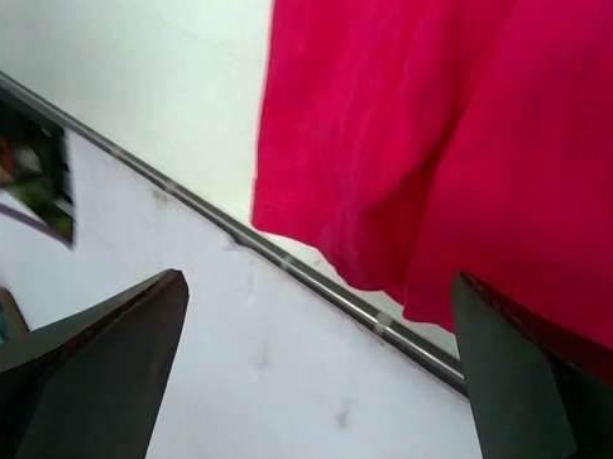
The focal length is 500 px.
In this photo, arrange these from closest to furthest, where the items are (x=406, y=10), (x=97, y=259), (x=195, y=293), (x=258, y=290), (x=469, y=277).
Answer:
1. (x=469, y=277)
2. (x=406, y=10)
3. (x=258, y=290)
4. (x=195, y=293)
5. (x=97, y=259)

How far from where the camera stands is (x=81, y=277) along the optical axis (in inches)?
17.49

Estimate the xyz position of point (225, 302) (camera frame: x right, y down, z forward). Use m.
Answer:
(-0.053, 0.048, 0.329)

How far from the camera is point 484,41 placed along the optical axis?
168 millimetres

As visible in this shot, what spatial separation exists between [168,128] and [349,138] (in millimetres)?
141

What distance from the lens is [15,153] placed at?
0.42 m

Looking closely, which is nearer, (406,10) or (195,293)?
(406,10)

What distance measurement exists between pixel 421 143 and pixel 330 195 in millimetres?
57

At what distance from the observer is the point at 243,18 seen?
23.6 centimetres

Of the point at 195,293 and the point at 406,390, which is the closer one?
the point at 406,390

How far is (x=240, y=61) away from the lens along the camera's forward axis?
0.811 feet

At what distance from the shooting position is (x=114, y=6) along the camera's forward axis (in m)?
0.29

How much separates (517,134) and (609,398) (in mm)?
128

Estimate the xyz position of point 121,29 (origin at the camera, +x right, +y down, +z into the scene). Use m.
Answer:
(-0.106, -0.115, 0.291)

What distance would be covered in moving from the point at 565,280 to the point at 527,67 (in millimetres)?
80

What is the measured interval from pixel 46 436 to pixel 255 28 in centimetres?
19.9

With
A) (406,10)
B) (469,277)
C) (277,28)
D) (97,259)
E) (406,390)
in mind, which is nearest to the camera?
(469,277)

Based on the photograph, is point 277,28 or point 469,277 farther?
point 277,28

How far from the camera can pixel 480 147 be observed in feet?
0.59

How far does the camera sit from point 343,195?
0.655ft

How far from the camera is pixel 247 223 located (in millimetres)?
289

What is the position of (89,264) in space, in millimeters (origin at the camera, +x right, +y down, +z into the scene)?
(-182, 30, 426)

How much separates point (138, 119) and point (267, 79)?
0.394ft
